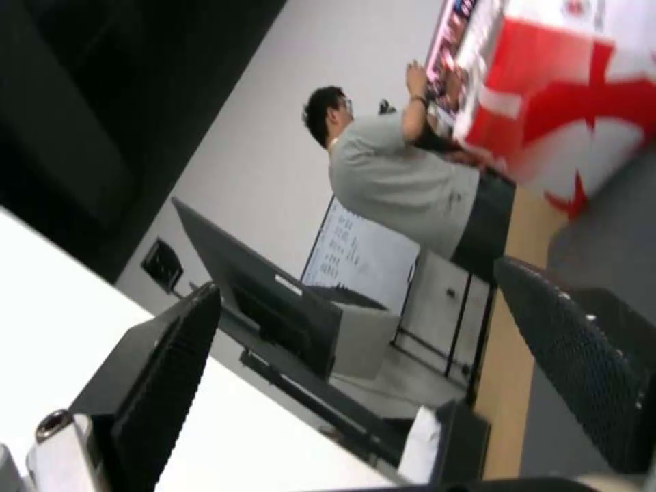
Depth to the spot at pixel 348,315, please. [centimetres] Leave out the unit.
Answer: 190.8
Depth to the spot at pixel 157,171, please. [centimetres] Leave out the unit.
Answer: 333.8
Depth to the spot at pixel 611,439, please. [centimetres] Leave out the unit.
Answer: 7.7
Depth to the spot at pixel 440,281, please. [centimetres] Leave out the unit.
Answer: 353.4
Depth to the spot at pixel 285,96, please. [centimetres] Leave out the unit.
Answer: 388.3
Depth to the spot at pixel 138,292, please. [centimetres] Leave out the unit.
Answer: 311.7
